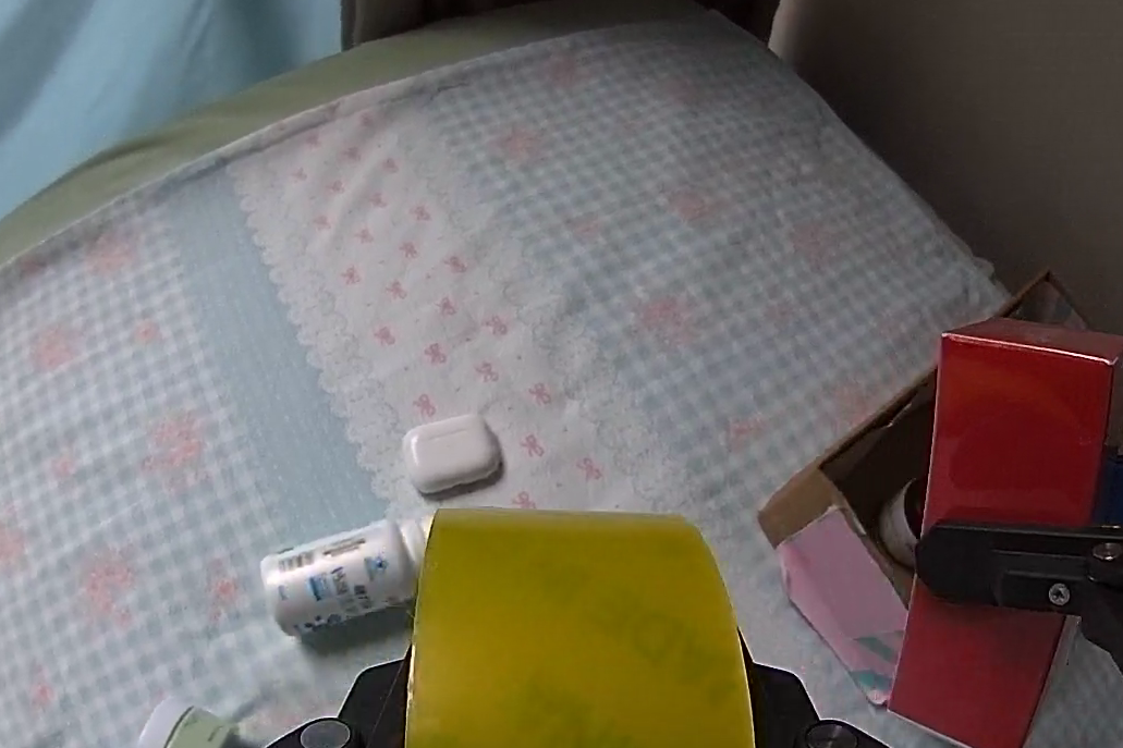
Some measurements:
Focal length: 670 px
<question>Compared with the left side of the image, does the right side show less or more of the white pill bottle at (337,578)?
A: less
B: more</question>
<answer>A</answer>
<question>Which way, right or left, should the green-and-white jar at (190,736) be pushed, as seen from the camera, to bring it to the middle of the picture?
A: left
B: right</question>
<answer>B</answer>
<question>Would tapping the green-and-white jar at (190,736) from the left move it closer to the middle of the image?
A: no
B: yes</question>
<answer>B</answer>
